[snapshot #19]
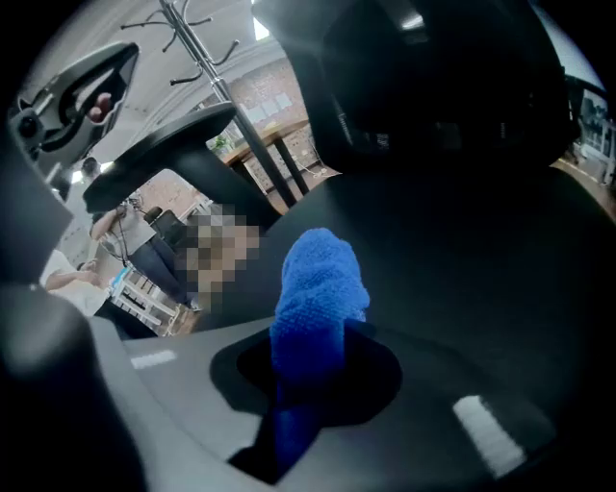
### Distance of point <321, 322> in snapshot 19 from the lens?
7.1 cm

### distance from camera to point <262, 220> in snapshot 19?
25.3 cm

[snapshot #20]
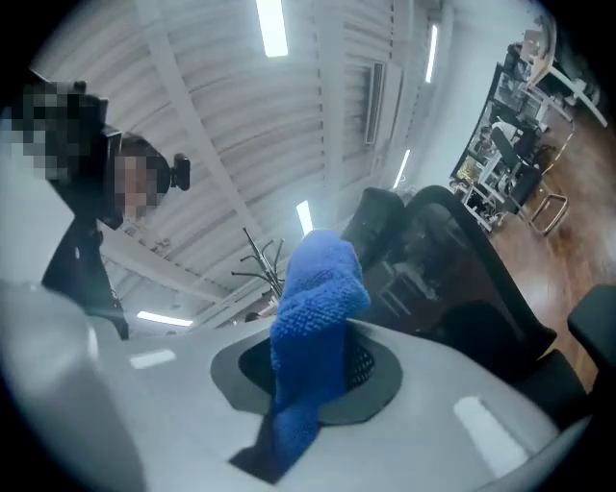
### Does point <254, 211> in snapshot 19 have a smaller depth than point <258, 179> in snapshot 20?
yes

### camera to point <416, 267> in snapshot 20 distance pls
32.9 cm

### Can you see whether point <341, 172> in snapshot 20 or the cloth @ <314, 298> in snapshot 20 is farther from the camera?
point <341, 172> in snapshot 20

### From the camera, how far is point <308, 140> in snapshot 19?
244.0 cm

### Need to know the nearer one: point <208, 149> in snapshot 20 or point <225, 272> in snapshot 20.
point <208, 149> in snapshot 20

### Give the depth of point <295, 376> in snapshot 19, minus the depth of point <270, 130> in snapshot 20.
-140.7 cm

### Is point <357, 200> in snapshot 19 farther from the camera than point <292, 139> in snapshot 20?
no

